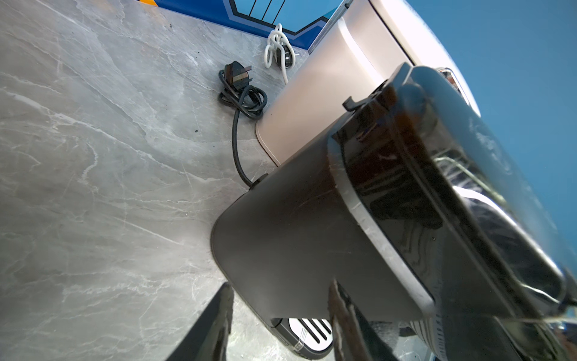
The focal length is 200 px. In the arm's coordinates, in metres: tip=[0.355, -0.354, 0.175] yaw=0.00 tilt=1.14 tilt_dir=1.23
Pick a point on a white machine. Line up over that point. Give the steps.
White machine: pixel (381, 35)
Going straight down, the gripper lands at: (193, 303)
Gap right in the image ≈ 0.078 m
Gap up in the image ≈ 0.208 m
Image right, in the arm's axes = (cos(yaw), sin(yaw)) = (cos(0.00), sin(0.00)) = (1.000, 0.000)
Image up, in the arm's axes = (-sin(yaw), cos(yaw)) = (0.000, 1.000)
Move = gap right × image right + gap up × image up = 0.078 × (1.000, 0.000) + 0.208 × (0.000, 1.000) = (0.078, 0.208) m
Goal = tip + move = (0.355, -0.354) + (0.078, 0.208) = (0.433, -0.146) m
Distance to move = √(0.078² + 0.208²) = 0.222 m
Lined up already (within 0.02 m)? 0.222 ≥ 0.02, so no
